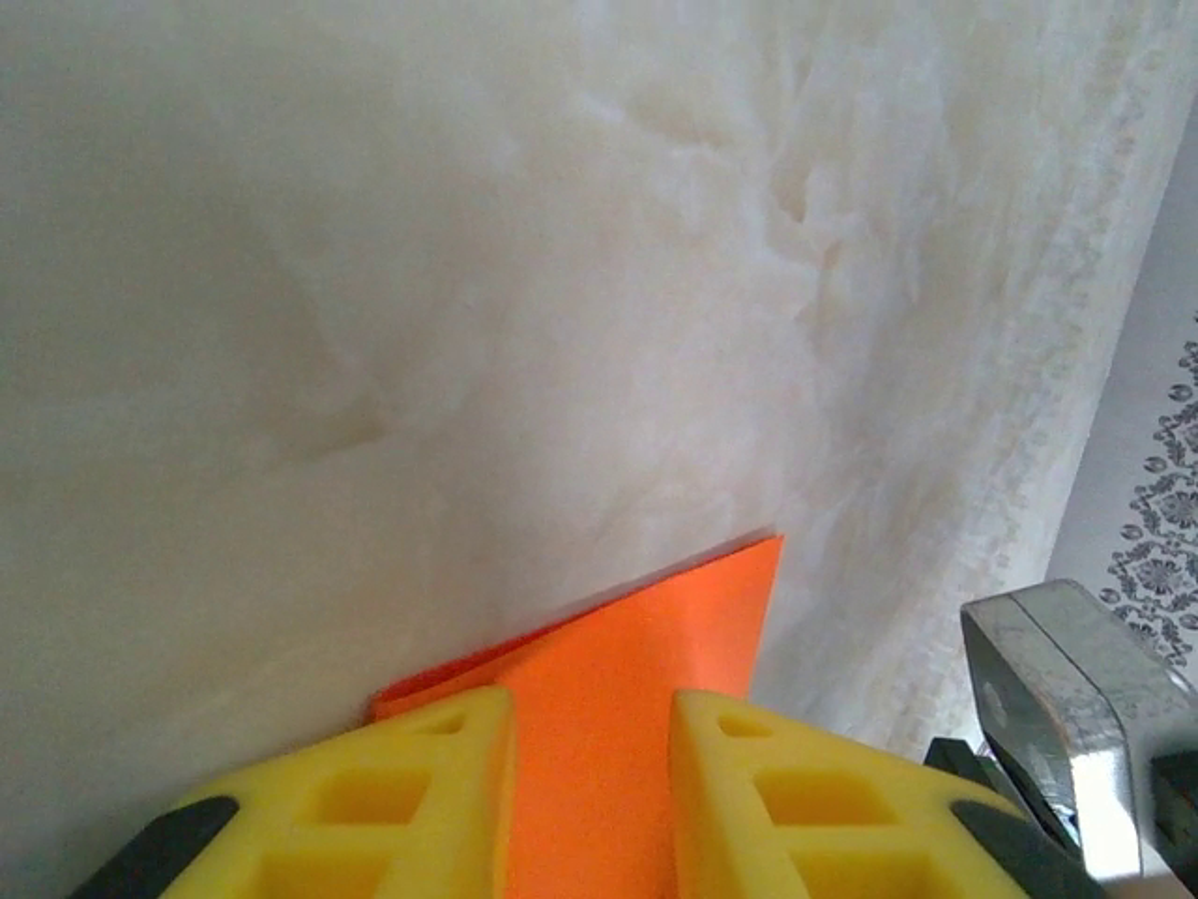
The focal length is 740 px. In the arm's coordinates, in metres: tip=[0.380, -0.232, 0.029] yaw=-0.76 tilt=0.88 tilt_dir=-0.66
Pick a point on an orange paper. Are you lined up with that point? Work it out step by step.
Orange paper: at (592, 678)
Going straight down, the gripper lands at: (528, 686)
Error right in the image ≈ 0.013 m
Error up in the image ≈ -0.007 m
Image right, in the arm's axes = (cos(yaw), sin(yaw)) = (cos(-0.76), sin(-0.76)) = (0.725, -0.689)
Image up, in the arm's axes = (-sin(yaw), cos(yaw)) = (0.689, 0.725)
Move = error right * image right + error up * image up = 0.013 * (0.725, -0.689) + (-0.007) * (0.689, 0.725) = (0.005, -0.014) m
Target = tip + move = (0.380, -0.232) + (0.005, -0.014) = (0.385, -0.246) m
Distance to move = sqrt(0.005^2 + (-0.014)^2) = 0.015 m
Lined up (within 0.02 m)? 0.015 < 0.02, so yes
